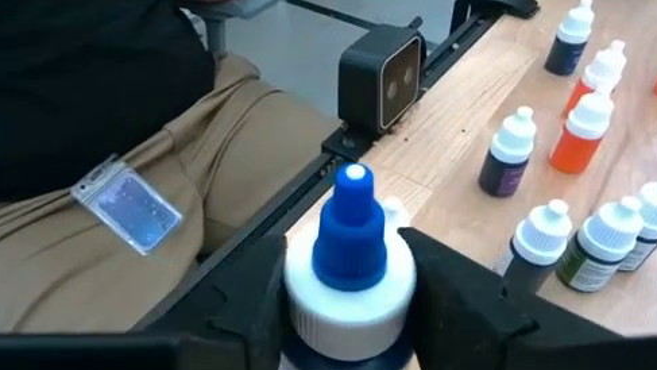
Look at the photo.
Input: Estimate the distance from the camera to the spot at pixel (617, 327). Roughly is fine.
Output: It's roughly 18 cm from the lens.
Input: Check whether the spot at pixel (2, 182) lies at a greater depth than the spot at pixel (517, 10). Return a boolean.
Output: true
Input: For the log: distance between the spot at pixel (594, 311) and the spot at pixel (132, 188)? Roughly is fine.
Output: 46 cm
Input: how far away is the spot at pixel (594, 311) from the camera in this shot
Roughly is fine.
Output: I'd estimate 19 cm.
